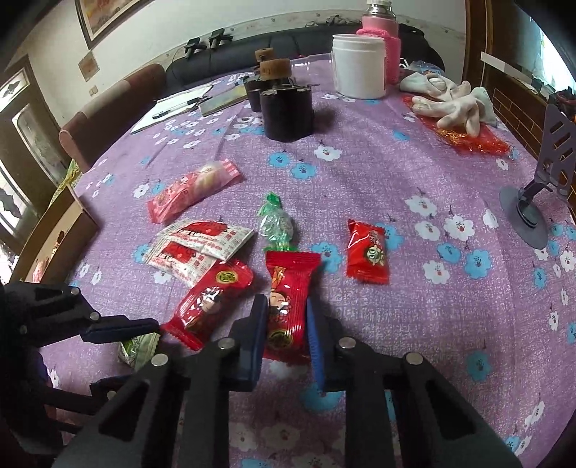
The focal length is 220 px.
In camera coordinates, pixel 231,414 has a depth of 9.8 cm.
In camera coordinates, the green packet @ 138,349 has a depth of 10.9 cm.
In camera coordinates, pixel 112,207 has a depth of 23.3 cm.
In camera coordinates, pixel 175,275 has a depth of 15.1 cm.
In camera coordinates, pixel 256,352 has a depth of 7.7 cm.
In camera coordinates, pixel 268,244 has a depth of 15.7 cm.
